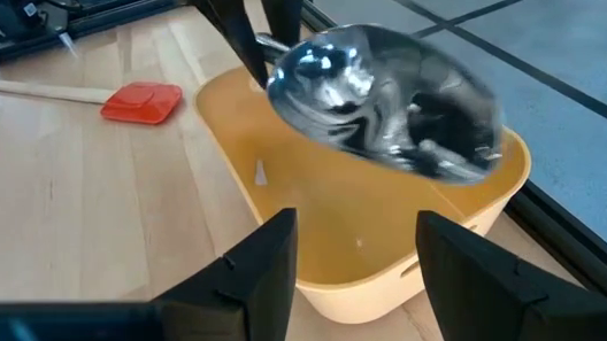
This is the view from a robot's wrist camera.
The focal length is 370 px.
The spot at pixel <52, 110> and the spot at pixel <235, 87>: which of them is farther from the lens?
The spot at pixel <52, 110> is more distant.
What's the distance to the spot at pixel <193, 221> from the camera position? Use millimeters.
Close to 299 mm.
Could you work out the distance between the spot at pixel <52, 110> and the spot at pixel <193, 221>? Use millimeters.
My estimate is 280 mm.
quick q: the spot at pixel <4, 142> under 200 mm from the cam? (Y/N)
N.
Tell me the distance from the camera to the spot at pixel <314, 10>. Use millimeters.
485 mm.
